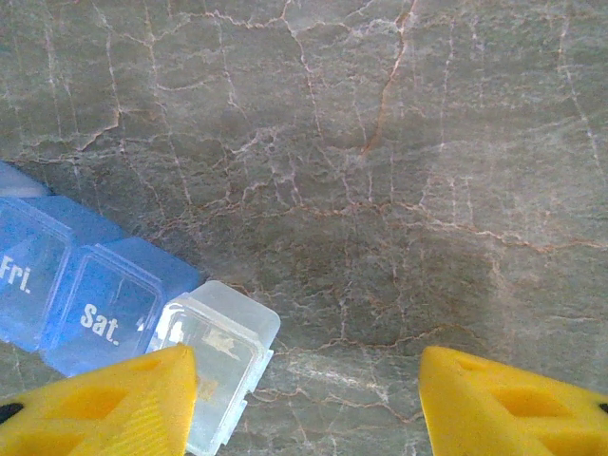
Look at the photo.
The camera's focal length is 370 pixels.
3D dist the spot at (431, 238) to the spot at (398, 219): 1.0 centimeters
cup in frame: no
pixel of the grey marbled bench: (380, 142)
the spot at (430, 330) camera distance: 10.6 centimeters
